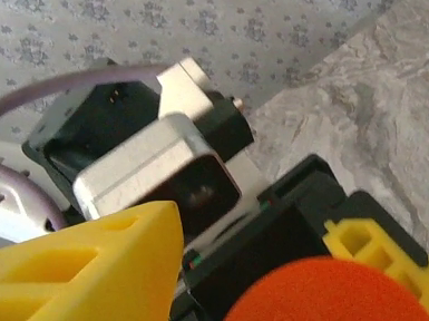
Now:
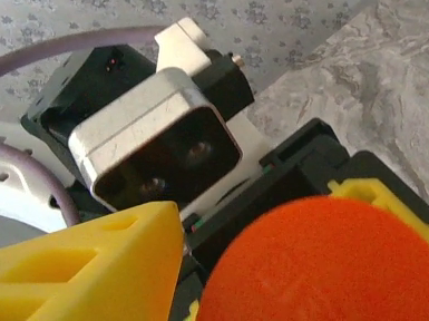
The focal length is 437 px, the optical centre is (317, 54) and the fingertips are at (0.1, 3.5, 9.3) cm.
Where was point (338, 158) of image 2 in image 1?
[334, 197]
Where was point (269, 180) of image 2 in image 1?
[267, 217]
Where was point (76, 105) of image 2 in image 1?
[79, 135]
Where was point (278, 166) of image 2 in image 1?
[275, 203]
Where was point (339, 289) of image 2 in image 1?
out of view
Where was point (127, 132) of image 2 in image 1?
[132, 179]
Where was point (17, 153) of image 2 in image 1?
[14, 174]
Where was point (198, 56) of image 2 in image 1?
[201, 99]
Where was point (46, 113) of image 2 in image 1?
[49, 143]
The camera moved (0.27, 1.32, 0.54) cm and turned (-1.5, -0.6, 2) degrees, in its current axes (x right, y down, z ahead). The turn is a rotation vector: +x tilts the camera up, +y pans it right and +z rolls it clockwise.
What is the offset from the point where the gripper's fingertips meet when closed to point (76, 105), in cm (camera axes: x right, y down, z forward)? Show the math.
In image 1: (79, 135)
Lens distortion: small
Without the rotation = (79, 135) rotated by (1.5, 0.6, -2) degrees = (89, 131)
Shift in y = 131 - 105 = 26 px
Pixels from centre = 131 - 54 = 77 px
Depth = (focal length * move down - pixels from centre * move ahead) / shift = (437 * 1.32 - 77 * 0.54) / 26 = (576.84 - 41.58) / 26 = 535.26 / 26 = 20.6 cm
Right of the camera = (x - centre x) * depth / focal length = (76 - 317) * 20.6 / 437 = -11.4 cm
Down from the camera = (y - centre y) * depth / focal length = (105 - 54) * 20.6 / 437 = 2.4 cm
From the fingertips = (right, down, depth) - fingertips = (-11.4, 2.4, 20.6) - (0.1, 3.5, 9.3) = (-11.5, -1.1, 11.3) cm
If I closed now, would that point be between the fingertips? no
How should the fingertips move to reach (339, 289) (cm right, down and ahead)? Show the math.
In image 1: out of view, so can't triangulate
Depth ~ 7.6 cm
Right of the camera = (x - centre x) * depth / focal length = (339 - 317) * 7.6 / 437 = 0.4 cm
Down from the camera = (y - centre y) * depth / focal length = (289 - 54) * 7.6 / 437 = 4.1 cm
From the fingertips = (right, down, depth) - fingertips = (0.4, 4.1, 7.6) - (0.1, 3.5, 9.3) = (0.3, 0.6, -1.7) cm
If I closed now, would that point be between the fingertips? yes
